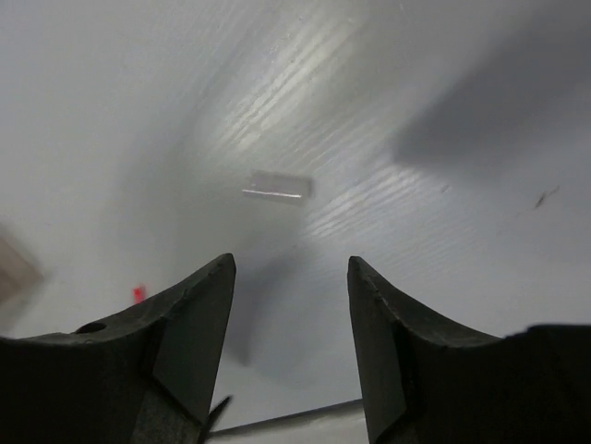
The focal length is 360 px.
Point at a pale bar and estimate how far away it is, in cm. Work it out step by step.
Pixel: (277, 186)
Edge pixels: (276, 202), (280, 173)
Size in pixels = √((280 - 276)² + (202 - 173)²) = 29 px
Real size ≈ 1.8 cm
Distance from the camera = focal length · real size / size in pixels = 360 · 1.8 / 29 = 22.3 cm
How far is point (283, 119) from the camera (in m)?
0.195
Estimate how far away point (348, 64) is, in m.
0.169
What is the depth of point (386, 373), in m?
0.080
